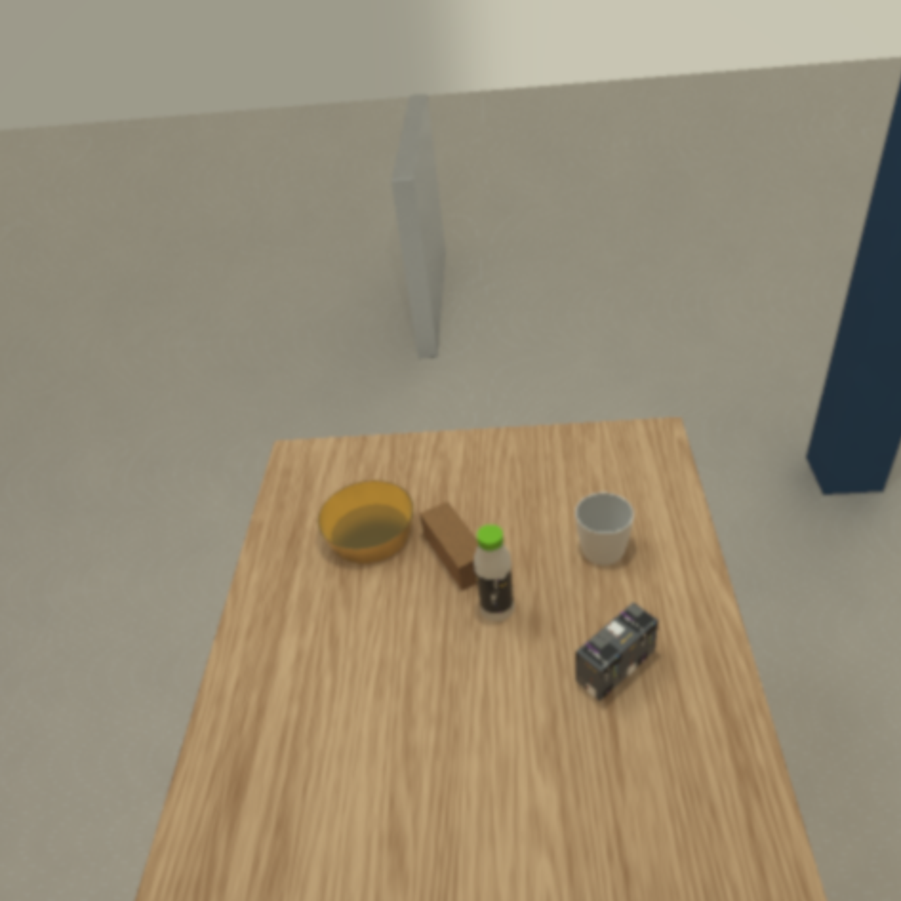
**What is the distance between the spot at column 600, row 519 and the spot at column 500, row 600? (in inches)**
7.7 inches

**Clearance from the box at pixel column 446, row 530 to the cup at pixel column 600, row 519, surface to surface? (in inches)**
4.7 inches

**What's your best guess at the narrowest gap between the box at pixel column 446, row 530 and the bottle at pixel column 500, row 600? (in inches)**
1.0 inches

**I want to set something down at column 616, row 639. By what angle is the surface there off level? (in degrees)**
1 degree

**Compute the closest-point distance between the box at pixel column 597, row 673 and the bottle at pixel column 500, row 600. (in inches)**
4.7 inches

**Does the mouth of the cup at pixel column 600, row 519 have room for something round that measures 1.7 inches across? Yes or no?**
Yes

